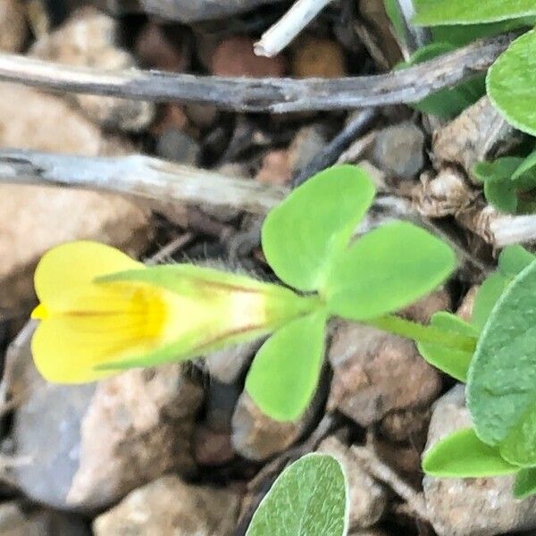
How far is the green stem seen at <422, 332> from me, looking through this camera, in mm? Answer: 89 millimeters
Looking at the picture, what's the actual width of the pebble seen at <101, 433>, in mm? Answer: 10 millimeters
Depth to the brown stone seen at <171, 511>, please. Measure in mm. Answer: 119 millimeters
